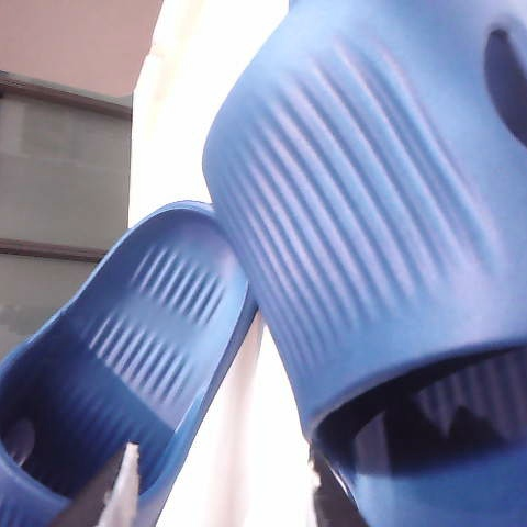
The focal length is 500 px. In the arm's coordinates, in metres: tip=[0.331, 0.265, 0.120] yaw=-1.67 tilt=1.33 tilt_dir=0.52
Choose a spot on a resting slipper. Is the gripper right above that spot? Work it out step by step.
Resting slipper: pixel (427, 220)
Where the gripper would land: (499, 461)
Error right in the image ≈ 0.021 m (measured in the arm's xy plane; from this camera angle, the point appears left of the landing spot)
Error up in the image ≈ 0.047 m
Image right, in the arm's axes = (cos(yaw), sin(yaw)) = (cos(-1.67), sin(-1.67)) = (-0.099, -0.995)
Image up, in the arm's axes = (-sin(yaw), cos(yaw)) = (0.995, -0.099)
Move = error right × image right + error up × image up = 0.021 × (-0.099, -0.995) + 0.047 × (0.995, -0.099) = (0.045, -0.026) m
New position = tip + move = (0.331, 0.265) + (0.045, -0.026) = (0.376, 0.239) m
Distance to move = √(0.045² + (-0.026)²) = 0.052 m
Lined up (within 0.02 m)? 0.052 ≥ 0.02, so no
